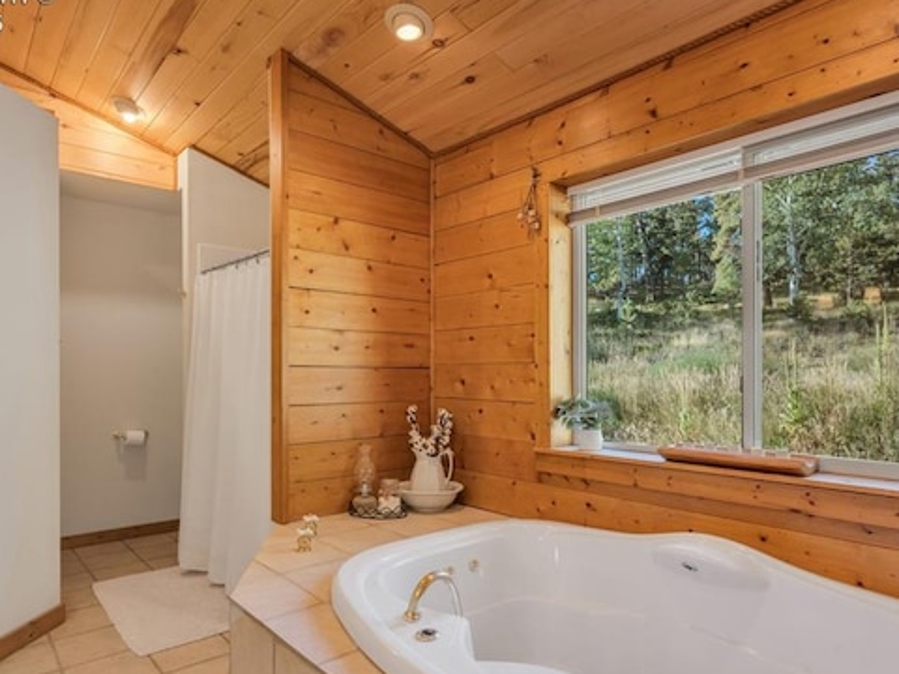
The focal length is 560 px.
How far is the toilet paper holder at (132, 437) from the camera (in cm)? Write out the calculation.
Edges: (112, 437), (149, 437)
Real size ~ 24.7 cm
Size in pixels = 149 - 112 = 37 px
Depth = focal length * real size / size in pixels = 560 * 24.7 / 37 = 373.8 cm
